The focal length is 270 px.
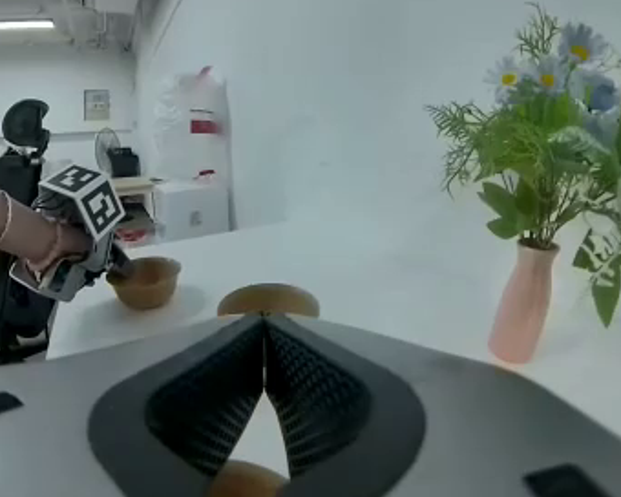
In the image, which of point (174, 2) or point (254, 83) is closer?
point (254, 83)

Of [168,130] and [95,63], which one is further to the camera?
[95,63]

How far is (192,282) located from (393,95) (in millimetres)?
521

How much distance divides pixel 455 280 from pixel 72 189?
0.59 meters

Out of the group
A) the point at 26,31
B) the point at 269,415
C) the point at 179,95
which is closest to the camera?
the point at 269,415

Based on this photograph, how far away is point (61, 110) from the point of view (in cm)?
306.2

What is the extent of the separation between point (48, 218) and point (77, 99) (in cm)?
517.9

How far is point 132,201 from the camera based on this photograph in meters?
3.77

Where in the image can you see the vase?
(526, 300)

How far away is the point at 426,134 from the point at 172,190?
0.94 m

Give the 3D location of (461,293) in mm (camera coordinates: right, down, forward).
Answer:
(242, 79, 440)

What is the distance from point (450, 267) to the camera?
497 mm

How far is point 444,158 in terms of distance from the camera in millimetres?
449

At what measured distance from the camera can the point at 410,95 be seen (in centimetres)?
46.0

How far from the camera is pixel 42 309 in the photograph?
0.81 meters

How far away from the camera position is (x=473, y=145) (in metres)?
0.19

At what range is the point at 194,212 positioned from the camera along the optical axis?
108.1 centimetres

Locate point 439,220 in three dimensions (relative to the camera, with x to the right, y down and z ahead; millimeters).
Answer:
(233, -44, 489)
